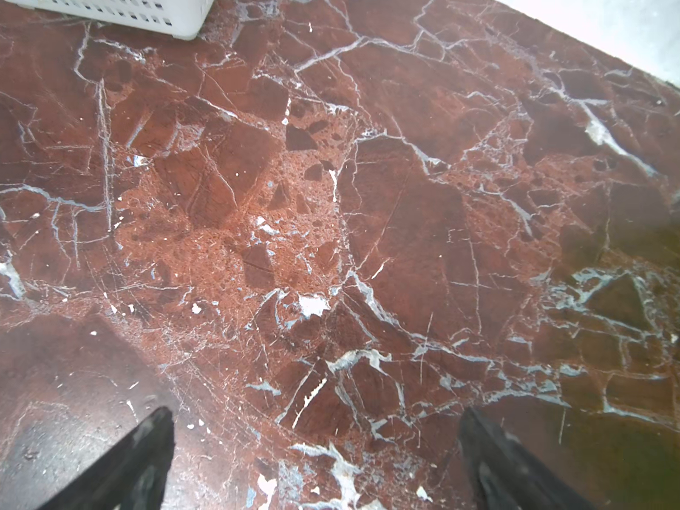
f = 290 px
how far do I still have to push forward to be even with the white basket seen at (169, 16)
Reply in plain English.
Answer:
Ignoring sideways offset, the white basket seen at (169, 16) is ahead of the fingertips along the approach axis by 0.243 metres.
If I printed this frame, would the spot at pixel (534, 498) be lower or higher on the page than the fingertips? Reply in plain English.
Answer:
In the frame, the spot at pixel (534, 498) appears lower than the fingertips.
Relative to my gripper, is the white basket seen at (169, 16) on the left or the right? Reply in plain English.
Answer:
To reach the white basket seen at (169, 16), the hand has to go left.
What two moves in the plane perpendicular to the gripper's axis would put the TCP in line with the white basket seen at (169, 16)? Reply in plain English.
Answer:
The alignment correction needed for the white basket seen at (169, 16) in gripper coordinates is 0.118 metres left and 0.148 metres up.
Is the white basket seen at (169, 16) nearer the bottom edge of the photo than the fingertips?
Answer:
No.
